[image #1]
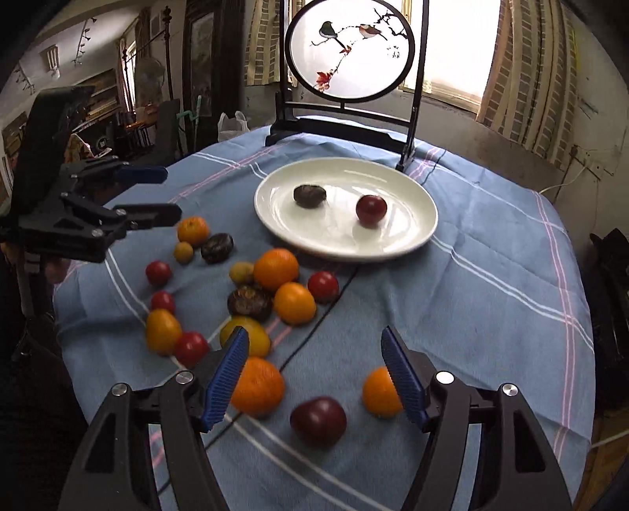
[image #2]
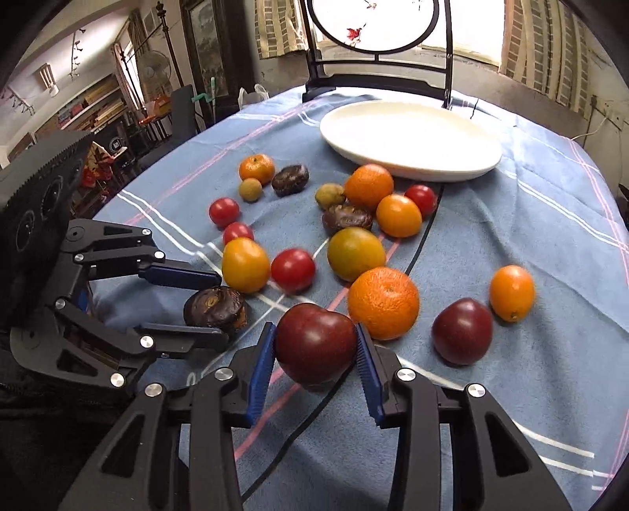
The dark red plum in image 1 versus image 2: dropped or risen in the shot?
Risen.
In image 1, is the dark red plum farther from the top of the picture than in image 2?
No.
